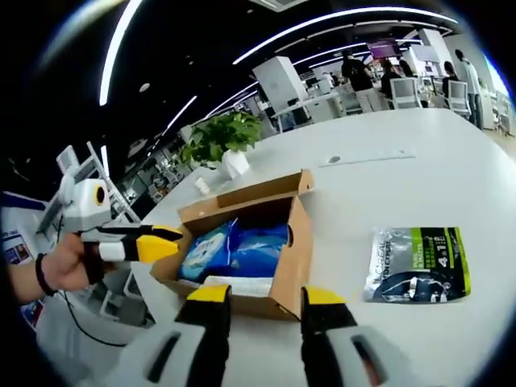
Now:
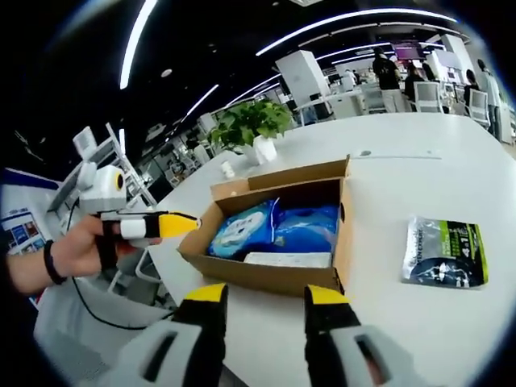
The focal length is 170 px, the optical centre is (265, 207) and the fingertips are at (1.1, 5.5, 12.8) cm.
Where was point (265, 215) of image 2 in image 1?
[224, 237]
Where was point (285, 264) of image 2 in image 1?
[237, 289]
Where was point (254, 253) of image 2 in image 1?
[212, 277]
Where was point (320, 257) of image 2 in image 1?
[267, 283]
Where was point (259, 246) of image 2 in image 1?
[217, 269]
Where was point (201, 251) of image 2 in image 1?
[172, 274]
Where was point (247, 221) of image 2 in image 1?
[210, 242]
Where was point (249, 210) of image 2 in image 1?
[213, 231]
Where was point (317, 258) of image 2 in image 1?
[264, 283]
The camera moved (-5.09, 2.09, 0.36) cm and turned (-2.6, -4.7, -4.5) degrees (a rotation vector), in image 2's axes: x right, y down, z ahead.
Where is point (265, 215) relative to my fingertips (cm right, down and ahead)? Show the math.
Same point in image 1: (224, 237)
Lens distortion: small
Corrected for the turn = (224, 237) rotated by (2.6, 4.7, 4.5) degrees = (237, 226)
Disparity in x = 237 - 265 = -28 px
Pixels from centre = 237 - 265 = -28 px
Depth = (focal length × move right - pixels from centre × move ahead) / disparity = (170 × (-5.09) - (-28) × 0.36) / (-28) = (-865.3 - (-10.08)) / (-28) = -855.22 / (-28) = 30.5 cm
Right of the camera = (x - centre x) × depth / focal length = (265 - 265) × 30.5 / 170 = 0.0 cm
Down from the camera = (y - centre y) × depth / focal length = (215 - 207) × 30.5 / 170 = 1.4 cm
Offset = (right, down, depth) - fingertips = (0.0, 1.4, 30.5) - (1.1, 5.5, 12.8) = (-1.1, -4.1, 17.7) cm
Between the fingers? no
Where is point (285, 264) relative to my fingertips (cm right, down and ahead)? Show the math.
Same point in image 1: (237, 289)
Lens distortion: too large to triangulate
Estimated depth ≈ 19.4 cm
Right of the camera ≈ 2.3 cm
Down from the camera ≈ 6.9 cm
Offset = (right, down, depth) - fingertips = (2.3, 6.9, 19.4) - (1.1, 5.5, 12.8) = (1.2, 1.4, 6.6) cm
Between the fingers? no
